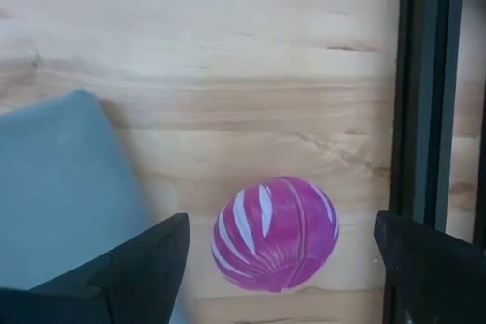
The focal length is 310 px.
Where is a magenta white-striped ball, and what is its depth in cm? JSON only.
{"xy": [277, 224], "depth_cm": 11.6}
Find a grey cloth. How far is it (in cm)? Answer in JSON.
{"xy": [50, 203], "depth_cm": 12.4}
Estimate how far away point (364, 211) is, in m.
0.17
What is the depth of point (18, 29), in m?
0.14
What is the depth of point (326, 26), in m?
0.15
